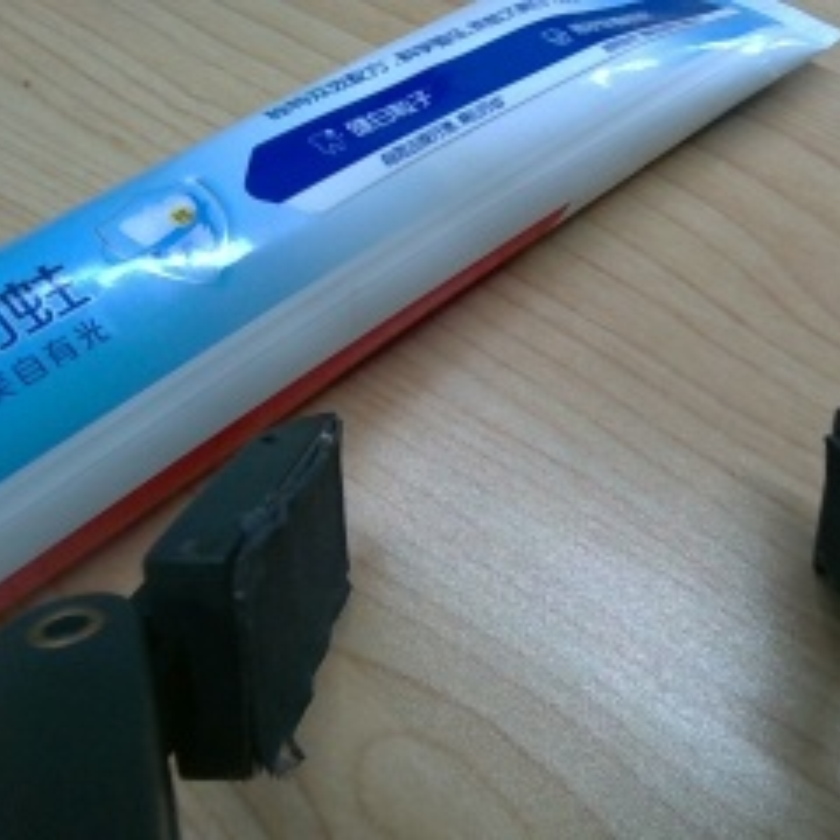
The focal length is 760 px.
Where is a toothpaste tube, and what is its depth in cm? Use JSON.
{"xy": [26, 400], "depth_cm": 8.6}
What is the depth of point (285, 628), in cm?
7.2
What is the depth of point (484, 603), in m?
0.10
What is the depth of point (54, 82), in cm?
16.4
